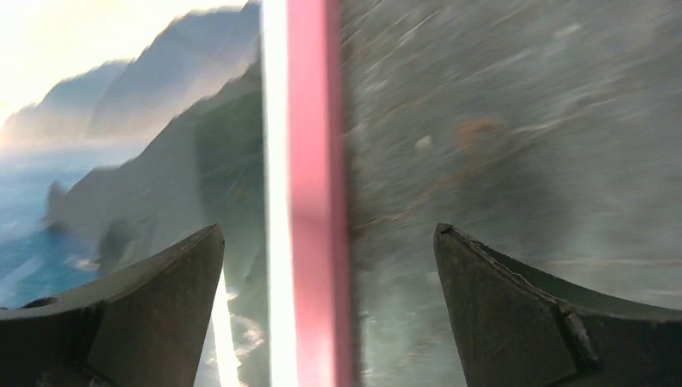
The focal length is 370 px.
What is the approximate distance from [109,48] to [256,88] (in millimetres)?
126

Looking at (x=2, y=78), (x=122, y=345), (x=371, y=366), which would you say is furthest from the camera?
(x=2, y=78)

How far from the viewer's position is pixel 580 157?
14.8 centimetres

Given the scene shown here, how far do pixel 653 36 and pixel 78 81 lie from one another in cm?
32.6

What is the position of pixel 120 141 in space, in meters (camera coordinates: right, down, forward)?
(-0.146, -0.034, 0.240)

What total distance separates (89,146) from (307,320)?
0.195m

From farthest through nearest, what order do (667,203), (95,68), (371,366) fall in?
(95,68) → (371,366) → (667,203)

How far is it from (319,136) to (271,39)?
2.48 inches

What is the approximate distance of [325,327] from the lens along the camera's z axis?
183 mm

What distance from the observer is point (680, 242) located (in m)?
0.137

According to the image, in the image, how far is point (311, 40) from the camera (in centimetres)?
19.2

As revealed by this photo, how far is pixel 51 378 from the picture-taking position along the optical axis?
2.34 inches

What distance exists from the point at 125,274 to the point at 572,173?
0.160 metres

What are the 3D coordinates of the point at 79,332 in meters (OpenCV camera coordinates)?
(-0.046, 0.024, 0.064)

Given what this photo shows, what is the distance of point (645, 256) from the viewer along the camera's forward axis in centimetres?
14.0

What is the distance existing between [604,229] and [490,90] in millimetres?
71

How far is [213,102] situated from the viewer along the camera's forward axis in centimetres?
21.4

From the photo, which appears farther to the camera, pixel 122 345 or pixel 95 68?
pixel 95 68

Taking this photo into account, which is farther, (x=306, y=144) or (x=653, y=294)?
(x=306, y=144)

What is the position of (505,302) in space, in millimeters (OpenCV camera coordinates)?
(40, 27, 91)

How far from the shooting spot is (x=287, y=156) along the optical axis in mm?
195

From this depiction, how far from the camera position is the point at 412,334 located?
0.555 ft

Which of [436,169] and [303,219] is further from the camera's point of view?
[303,219]
